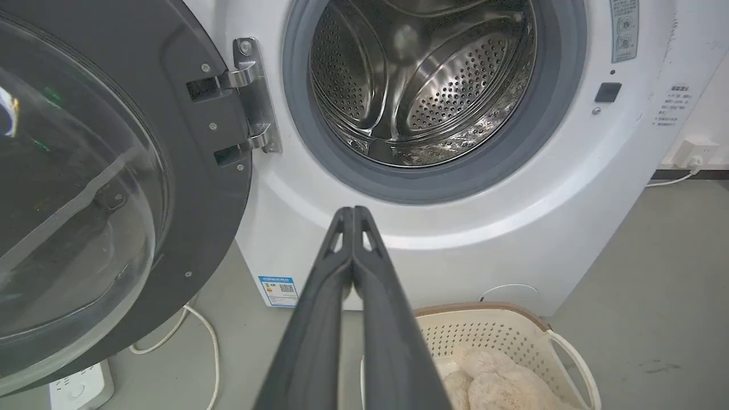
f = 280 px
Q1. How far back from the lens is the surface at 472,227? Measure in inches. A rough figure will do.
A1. ~17 inches

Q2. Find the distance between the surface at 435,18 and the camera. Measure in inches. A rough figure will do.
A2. ~23 inches

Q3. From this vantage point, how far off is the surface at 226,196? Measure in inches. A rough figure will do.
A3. ~13 inches

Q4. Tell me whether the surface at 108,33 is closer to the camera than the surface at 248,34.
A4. yes

